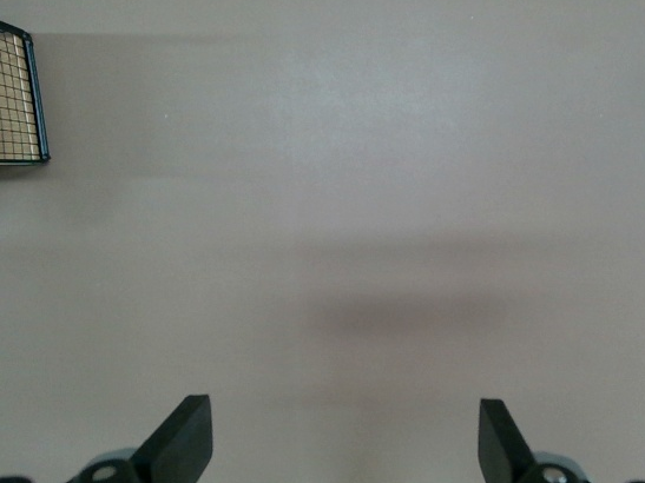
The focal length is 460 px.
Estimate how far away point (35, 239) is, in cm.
60.1
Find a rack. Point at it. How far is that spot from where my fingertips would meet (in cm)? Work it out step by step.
Where the fingertips would meet: at (350, 409), depth ≈ 16.4 cm
Rack: at (21, 100), depth ≈ 54.9 cm
Forward = object depth - fingertip depth = 54.9 - 16.4 = 38.5 cm
Right of the fingertips ≈ -42.5 cm
Down from the fingertips ≈ -23.3 cm
Distance = √(forward² + right² + down²) = √(38.5² + (-42.5)² + (-23.3)²) = 61.9 cm
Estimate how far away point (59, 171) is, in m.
0.585
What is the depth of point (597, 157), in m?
0.572
